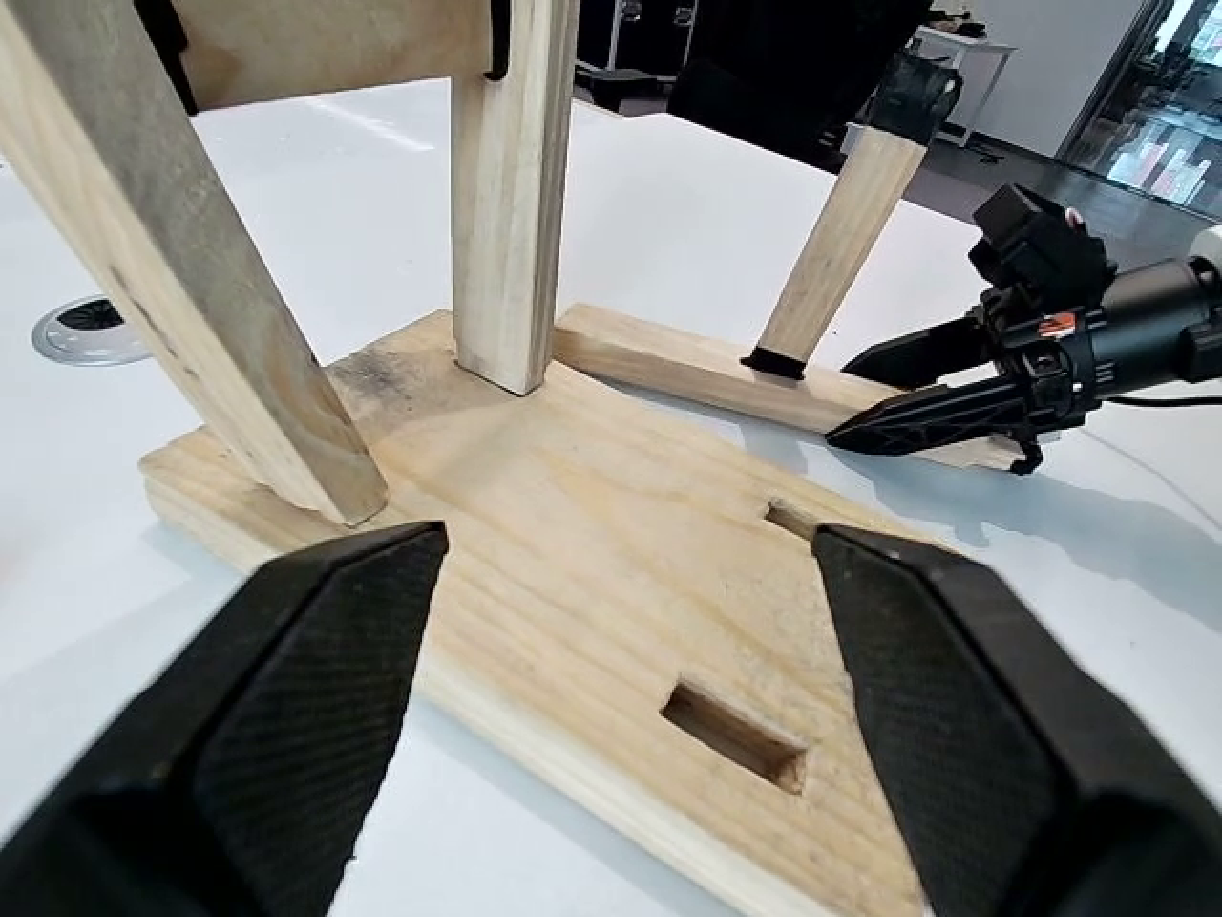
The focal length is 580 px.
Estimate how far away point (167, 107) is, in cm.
9.9
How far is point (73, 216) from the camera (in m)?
0.106
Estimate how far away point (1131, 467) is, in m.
0.306
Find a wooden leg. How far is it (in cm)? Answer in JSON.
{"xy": [100, 138], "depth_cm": 9.2}
